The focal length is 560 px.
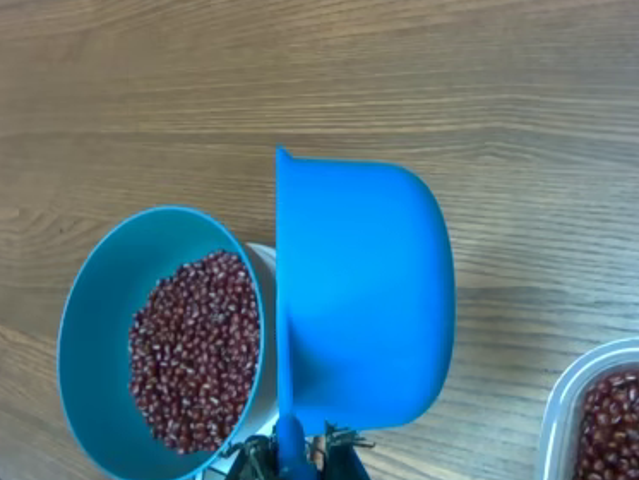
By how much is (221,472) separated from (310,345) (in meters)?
0.33

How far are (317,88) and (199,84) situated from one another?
0.13 meters

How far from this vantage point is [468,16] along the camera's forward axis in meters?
0.40

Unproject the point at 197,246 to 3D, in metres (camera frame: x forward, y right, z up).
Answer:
(0.390, -0.085, -0.004)

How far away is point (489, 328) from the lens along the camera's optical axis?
34.3cm

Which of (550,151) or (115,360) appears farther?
(115,360)

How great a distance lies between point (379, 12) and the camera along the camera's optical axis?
436 mm

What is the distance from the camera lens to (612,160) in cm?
33.3

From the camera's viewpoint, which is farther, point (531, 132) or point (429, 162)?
point (429, 162)

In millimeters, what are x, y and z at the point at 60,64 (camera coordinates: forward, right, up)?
(625, -289, 196)

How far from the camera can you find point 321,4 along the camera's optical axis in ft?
1.53

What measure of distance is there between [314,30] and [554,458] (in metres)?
0.36

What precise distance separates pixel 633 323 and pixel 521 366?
0.213ft

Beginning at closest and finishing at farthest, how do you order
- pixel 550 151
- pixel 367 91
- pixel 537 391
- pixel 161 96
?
pixel 537 391, pixel 550 151, pixel 367 91, pixel 161 96

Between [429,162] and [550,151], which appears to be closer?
[550,151]

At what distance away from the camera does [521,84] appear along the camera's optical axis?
1.214ft

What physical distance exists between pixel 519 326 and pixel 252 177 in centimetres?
23.8

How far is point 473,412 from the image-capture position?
335 mm

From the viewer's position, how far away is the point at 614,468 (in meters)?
0.26

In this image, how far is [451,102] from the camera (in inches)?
15.38

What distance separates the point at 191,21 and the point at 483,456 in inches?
17.90

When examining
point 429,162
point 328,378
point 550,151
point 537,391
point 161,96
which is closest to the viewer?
point 328,378

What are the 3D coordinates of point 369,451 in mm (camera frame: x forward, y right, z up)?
(360, 33, -139)
